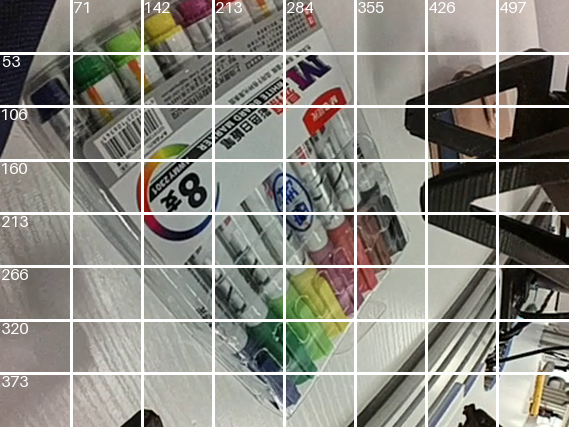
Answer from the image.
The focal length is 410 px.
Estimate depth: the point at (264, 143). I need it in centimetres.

13cm.

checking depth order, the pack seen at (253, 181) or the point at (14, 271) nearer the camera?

The point at (14, 271).

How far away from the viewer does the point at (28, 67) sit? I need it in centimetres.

9cm.

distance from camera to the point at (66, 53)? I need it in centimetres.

9cm.

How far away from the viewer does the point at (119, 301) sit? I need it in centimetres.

11cm.

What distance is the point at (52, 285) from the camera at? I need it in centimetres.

10cm.

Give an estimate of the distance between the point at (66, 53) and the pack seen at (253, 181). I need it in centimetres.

7cm.

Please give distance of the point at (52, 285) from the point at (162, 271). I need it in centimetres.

3cm.

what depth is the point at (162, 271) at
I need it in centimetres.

11cm.

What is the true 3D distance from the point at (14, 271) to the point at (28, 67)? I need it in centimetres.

5cm.

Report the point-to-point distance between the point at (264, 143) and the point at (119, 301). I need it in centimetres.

6cm.

